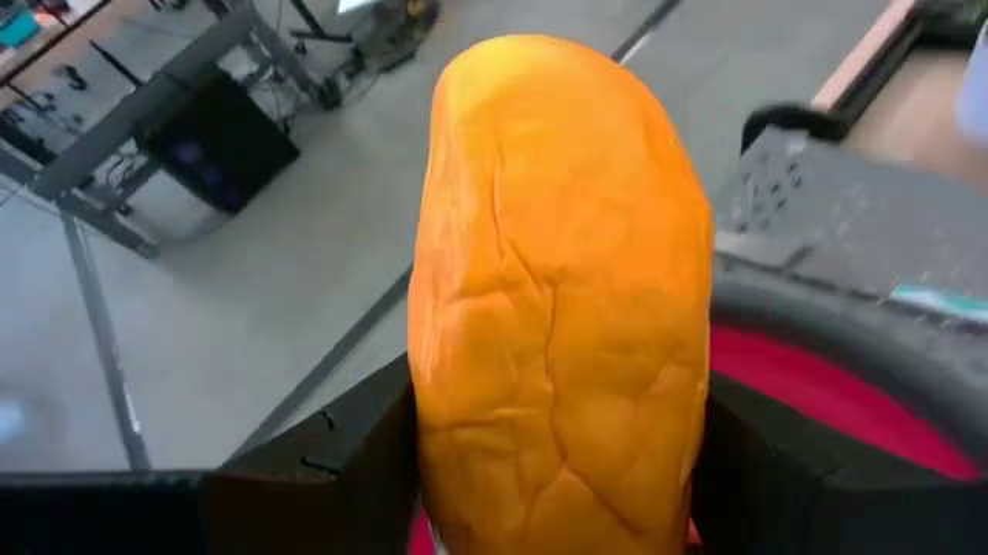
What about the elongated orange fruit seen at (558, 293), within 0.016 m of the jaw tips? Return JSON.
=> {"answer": false}
